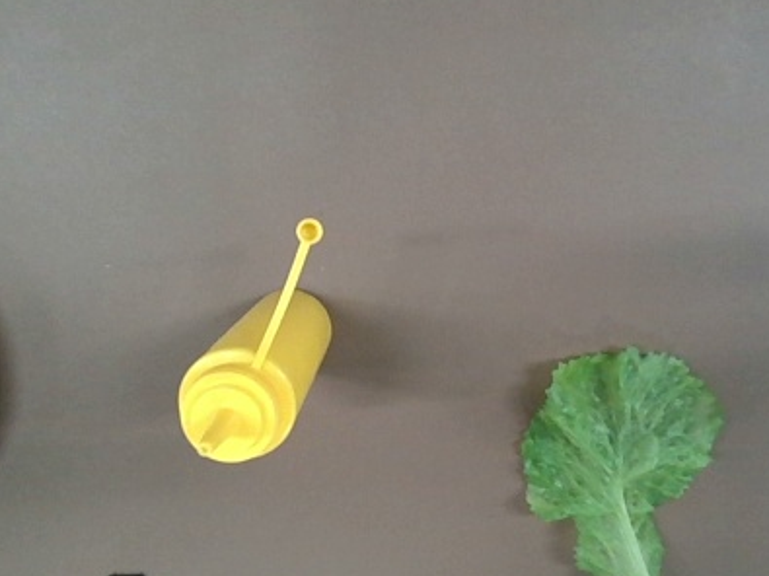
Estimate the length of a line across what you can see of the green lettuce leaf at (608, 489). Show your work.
Real size ≈ 13.7 cm
Edge pixels: (590, 573), (640, 353)
Size in pixels = sqrt((640 - 590)^2 + (573 - 353)^2) = 226 px
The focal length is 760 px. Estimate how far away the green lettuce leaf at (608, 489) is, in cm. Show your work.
Depth = focal length * real size / size in pixels = 760 * 13.7 / 226 = 46.1 cm
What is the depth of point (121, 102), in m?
0.410
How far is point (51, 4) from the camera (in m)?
0.398
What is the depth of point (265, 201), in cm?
42.3
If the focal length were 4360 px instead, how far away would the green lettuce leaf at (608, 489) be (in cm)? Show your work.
Depth = focal length * real size / size in pixels = 4360 * 13.7 / 226 = 264.3 cm
